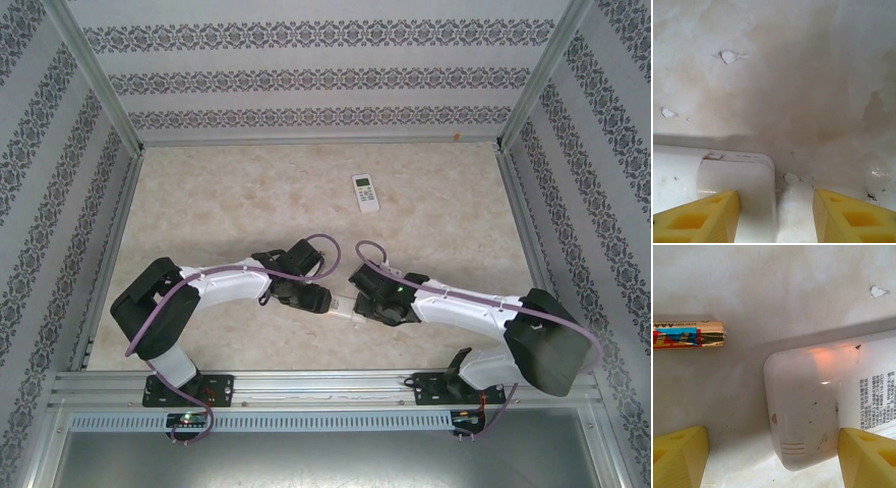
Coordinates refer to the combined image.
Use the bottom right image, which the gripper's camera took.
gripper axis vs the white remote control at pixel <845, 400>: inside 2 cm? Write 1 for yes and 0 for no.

0

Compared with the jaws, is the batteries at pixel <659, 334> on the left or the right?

left

